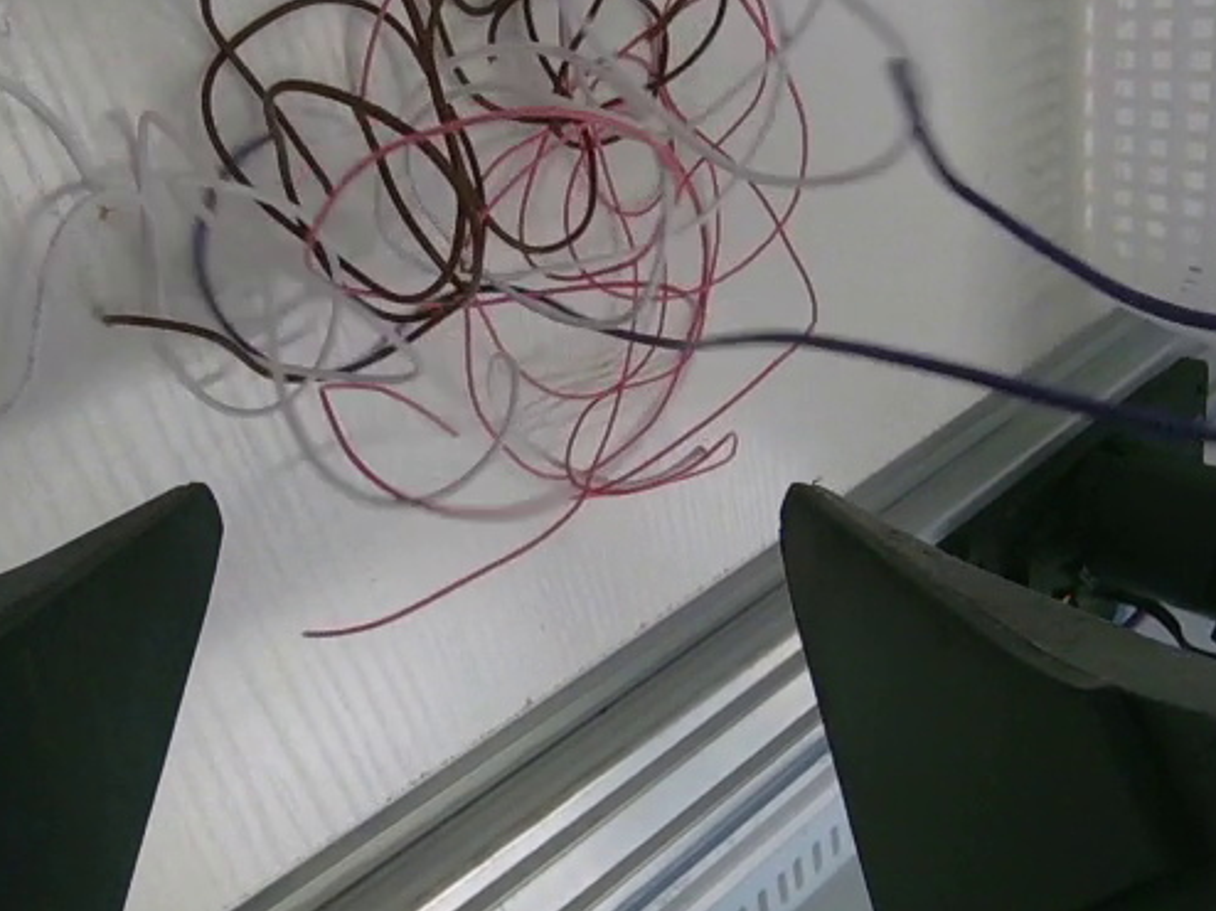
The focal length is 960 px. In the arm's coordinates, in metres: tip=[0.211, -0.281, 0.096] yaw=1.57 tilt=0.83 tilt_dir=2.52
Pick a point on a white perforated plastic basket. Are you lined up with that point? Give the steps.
White perforated plastic basket: at (1185, 134)
Spot straight below the gripper: (262, 408)
Gap right in the image ≈ 0.325 m
Gap up in the image ≈ 0.070 m
Image right, in the arm's axes = (cos(yaw), sin(yaw)) = (cos(1.57), sin(1.57)) = (0.001, 1.000)
Image up, in the arm's axes = (-sin(yaw), cos(yaw)) = (-1.000, 0.001)
Move = gap right · image right + gap up · image up = 0.325 · (0.001, 1.000) + 0.070 · (-1.000, 0.001) = (-0.070, 0.325) m
Goal = tip + move = (0.211, -0.281) + (-0.070, 0.325) = (0.141, 0.044) m
Length of the move = √((-0.070)² + 0.325²) = 0.332 m
Lined up (within 0.02 m)? 0.332 ≥ 0.02, so no
